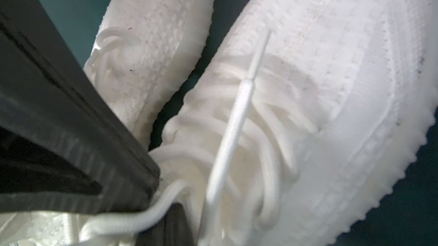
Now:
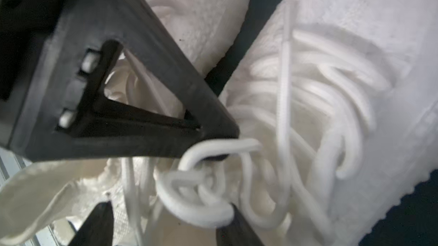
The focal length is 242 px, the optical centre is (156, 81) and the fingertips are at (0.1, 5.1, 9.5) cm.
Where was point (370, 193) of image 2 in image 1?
[301, 232]
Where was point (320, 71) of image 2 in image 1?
[255, 107]
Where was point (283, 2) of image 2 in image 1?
[229, 32]
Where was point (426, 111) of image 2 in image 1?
[355, 153]
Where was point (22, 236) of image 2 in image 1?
out of view
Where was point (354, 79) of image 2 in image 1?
[284, 119]
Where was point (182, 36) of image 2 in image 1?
[133, 66]
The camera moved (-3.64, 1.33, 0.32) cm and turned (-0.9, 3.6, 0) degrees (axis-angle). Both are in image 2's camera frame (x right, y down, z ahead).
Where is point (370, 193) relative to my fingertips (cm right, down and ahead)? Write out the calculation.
Match in image 1: (301, 232)
Lens distortion: small
Without the rotation = (301, 232) rotated by (0.9, -3.6, 0) degrees = (280, 222)
Disparity in x = 280 - 370 = -90 px
Pixels from centre = 280 - 156 = 124 px
Depth = (focal length * move right - pixels from centre * move ahead) / disparity = (242 * (-3.64) - 124 * 0.32) / (-90) = (-880.88 - 39.68) / (-90) = -920.56 / (-90) = 10.2 cm
Right of the camera ≈ 9.0 cm
Down from the camera ≈ 4.4 cm
From the fingertips = (right, down, depth) - fingertips = (9.0, 4.4, 10.2) - (0.1, 5.1, 9.5) = (8.9, -0.7, 0.7) cm
Would the fingertips close on that exact spot? no
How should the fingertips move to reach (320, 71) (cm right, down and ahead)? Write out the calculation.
Match in image 1: (255, 107)
Lens distortion: small
Without the rotation = (255, 107) rotated by (0.9, -3.6, 0) degrees = (238, 103)
Disparity in x = 238 - 320 = -82 px
Pixels from centre = 238 - 156 = 82 px
Depth = (focal length * move right - pixels from centre * move ahead) / disparity = (242 * (-3.64) - 82 * 0.32) / (-82) = (-880.88 - 26.24) / (-82) = -907.12 / (-82) = 11.1 cm
Right of the camera = (x - centre x) * depth / focal length = (320 - 156) * 11.1 / 242 = 7.5 cm
Down from the camera = (y - centre y) * depth / focal length = (71 - 81) * 11.1 / 242 = -0.5 cm
From the fingertips = (right, down, depth) - fingertips = (7.5, -0.5, 11.1) - (0.1, 5.1, 9.5) = (7.4, -5.6, 1.6) cm
Would the fingertips close on that exact spot? no
